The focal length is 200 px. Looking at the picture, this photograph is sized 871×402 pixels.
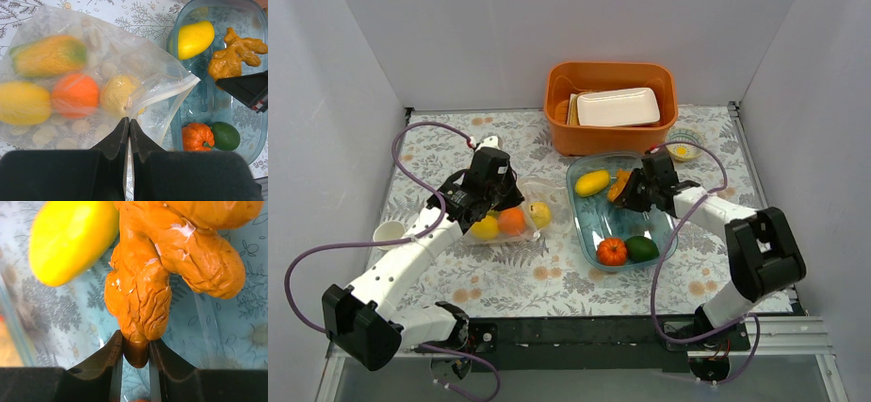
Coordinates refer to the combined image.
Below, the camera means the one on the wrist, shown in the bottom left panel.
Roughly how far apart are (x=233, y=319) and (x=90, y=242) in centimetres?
12.8

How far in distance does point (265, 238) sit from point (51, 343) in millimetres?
309

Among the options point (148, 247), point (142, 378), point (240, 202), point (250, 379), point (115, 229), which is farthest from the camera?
point (142, 378)

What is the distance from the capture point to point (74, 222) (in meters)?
0.145

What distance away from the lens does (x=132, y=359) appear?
0.126m

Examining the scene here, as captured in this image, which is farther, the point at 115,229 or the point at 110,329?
the point at 110,329

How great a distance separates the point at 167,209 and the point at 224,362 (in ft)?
0.455

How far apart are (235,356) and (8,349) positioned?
247mm

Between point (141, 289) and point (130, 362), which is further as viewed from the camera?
point (130, 362)

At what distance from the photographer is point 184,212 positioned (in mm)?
83

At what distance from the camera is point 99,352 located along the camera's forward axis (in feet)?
0.320

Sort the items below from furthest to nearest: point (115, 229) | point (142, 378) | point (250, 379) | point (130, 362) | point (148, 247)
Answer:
point (142, 378) → point (115, 229) → point (130, 362) → point (148, 247) → point (250, 379)

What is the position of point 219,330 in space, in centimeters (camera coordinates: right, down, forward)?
(7.2, 2.4, 16.1)

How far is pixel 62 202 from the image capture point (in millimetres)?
144

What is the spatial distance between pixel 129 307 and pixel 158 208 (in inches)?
2.06

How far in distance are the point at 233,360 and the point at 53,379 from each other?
0.166 metres

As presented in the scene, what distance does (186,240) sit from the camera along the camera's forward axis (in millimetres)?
83

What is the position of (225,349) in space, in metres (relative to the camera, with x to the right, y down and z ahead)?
(0.078, 0.040, 0.162)

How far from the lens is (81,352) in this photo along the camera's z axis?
0.901 ft

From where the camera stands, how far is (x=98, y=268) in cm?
21.4

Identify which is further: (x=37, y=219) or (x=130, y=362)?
(x=37, y=219)

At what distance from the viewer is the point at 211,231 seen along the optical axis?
3.27 inches

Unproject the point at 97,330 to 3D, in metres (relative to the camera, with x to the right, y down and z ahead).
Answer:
(-0.045, 0.036, 0.243)
